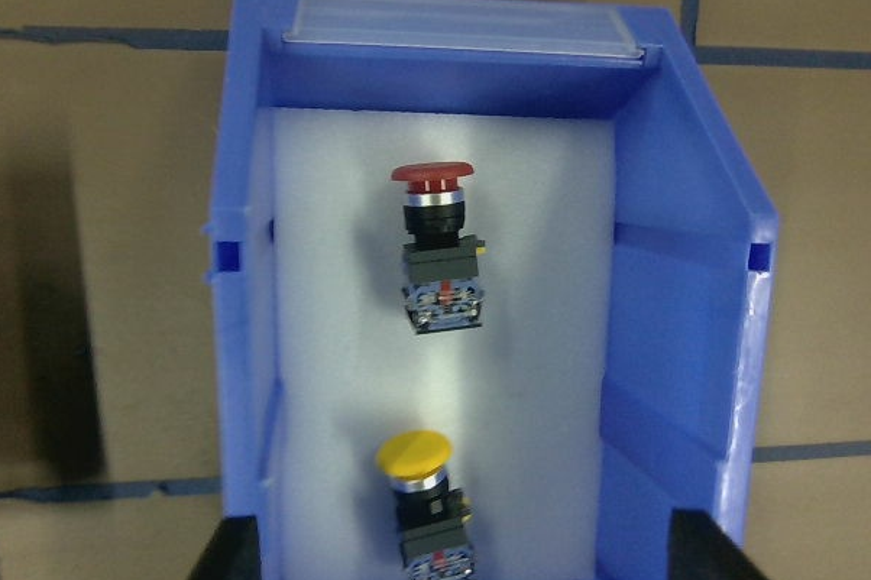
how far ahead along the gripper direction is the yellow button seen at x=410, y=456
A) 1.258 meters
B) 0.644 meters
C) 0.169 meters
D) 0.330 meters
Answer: C)
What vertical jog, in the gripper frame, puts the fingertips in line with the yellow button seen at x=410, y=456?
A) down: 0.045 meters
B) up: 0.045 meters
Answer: A)
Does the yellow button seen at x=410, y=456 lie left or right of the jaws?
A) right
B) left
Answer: B)
